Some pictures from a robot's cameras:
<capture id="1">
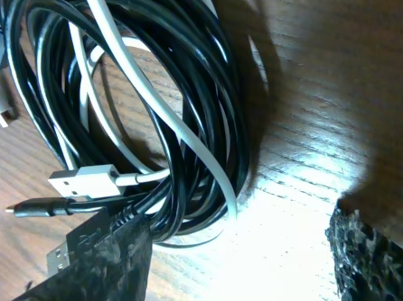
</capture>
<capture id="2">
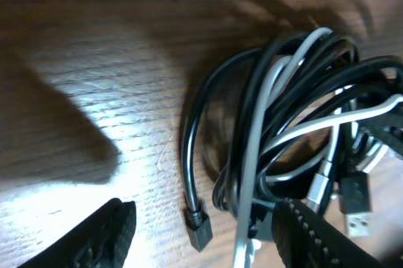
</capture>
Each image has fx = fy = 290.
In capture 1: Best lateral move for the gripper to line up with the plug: left.
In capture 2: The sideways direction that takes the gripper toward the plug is right.
